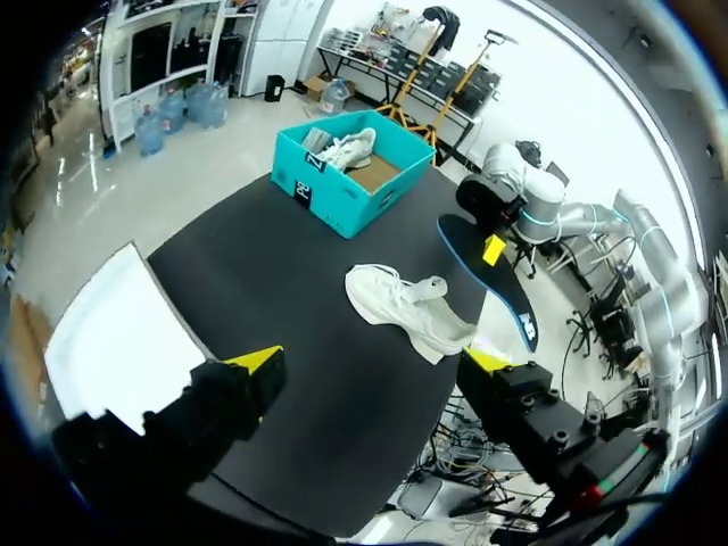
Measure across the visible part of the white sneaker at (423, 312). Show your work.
Real span ≈ 26.9 cm
Edge pixels: (353, 267), (469, 342)
Apparent span = sqrt((469 - 353)^2 + (342 - 267)^2) = 138 px
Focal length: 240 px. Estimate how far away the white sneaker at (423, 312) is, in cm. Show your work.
Depth = focal length * real span / apparent span = 240 * 26.9 / 138 = 46.8 cm
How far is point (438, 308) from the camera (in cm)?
44.8
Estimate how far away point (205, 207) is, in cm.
134.3
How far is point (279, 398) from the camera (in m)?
0.349
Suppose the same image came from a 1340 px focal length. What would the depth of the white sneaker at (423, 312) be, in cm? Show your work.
Depth = focal length * real span / apparent span = 1340 * 26.9 / 138 = 261.2 cm
